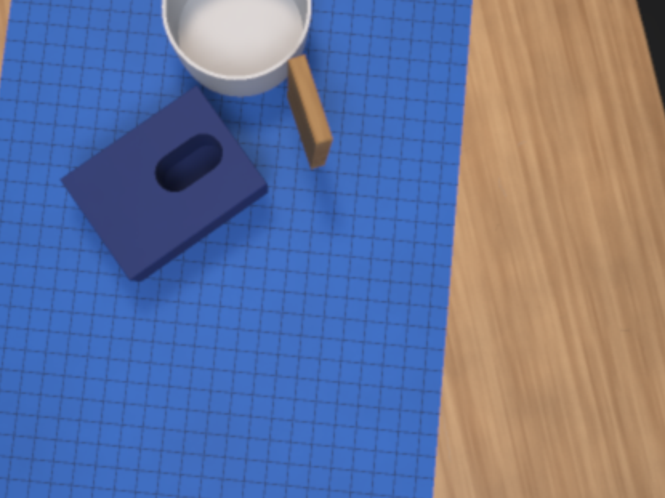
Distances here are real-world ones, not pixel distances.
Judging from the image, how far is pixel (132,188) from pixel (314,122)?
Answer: about 10 centimetres
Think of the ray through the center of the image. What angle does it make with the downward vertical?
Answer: about 6 deg
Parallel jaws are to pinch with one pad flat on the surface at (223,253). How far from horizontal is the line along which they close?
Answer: about 90 deg
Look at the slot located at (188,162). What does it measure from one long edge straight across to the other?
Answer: about 2 centimetres
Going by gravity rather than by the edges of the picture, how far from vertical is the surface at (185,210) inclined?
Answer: about 90 deg
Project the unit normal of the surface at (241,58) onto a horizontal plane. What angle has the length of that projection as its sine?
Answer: about 0 deg
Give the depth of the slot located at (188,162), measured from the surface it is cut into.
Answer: about 3 centimetres
